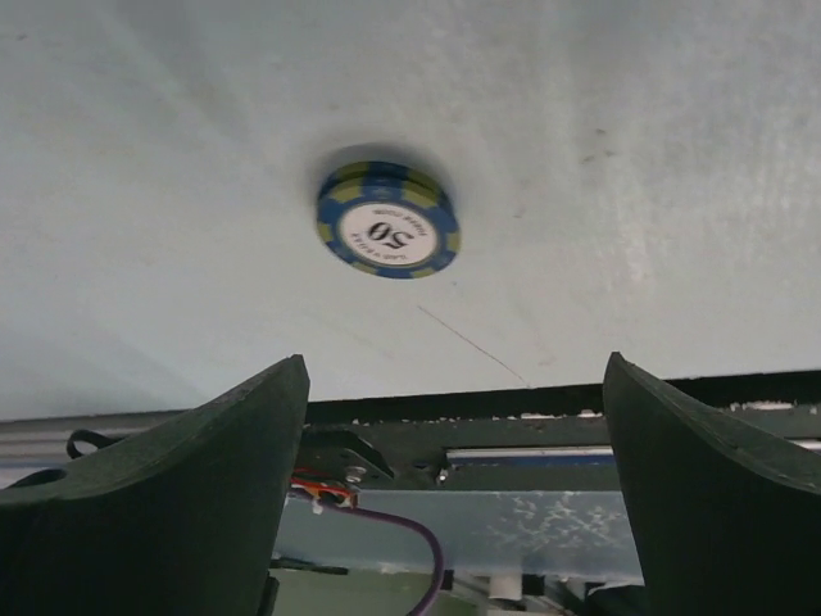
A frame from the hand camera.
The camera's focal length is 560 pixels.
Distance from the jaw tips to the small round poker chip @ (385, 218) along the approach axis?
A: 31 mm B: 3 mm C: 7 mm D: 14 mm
A
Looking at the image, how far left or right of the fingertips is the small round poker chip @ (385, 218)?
18 mm left
